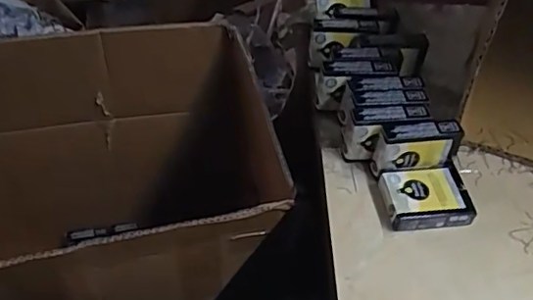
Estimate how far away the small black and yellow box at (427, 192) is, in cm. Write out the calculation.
Opposite edges: (385, 205), (467, 192)
Actual span ≈ 7.5 cm
Apparent span = √((467 - 385)² + (205 - 192)²) = 83 px
Focal length ≈ 540 px
Depth = focal length × actual span / apparent span = 540 × 7.5 / 83 = 48.8 cm
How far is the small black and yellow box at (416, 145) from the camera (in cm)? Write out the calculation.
Opposite edges: (373, 152), (463, 136)
Actual span ≈ 8.3 cm
Apparent span = √((463 - 373)² + (152 - 136)²) = 91 px
Depth = focal length × actual span / apparent span = 540 × 8.3 / 91 = 49.3 cm
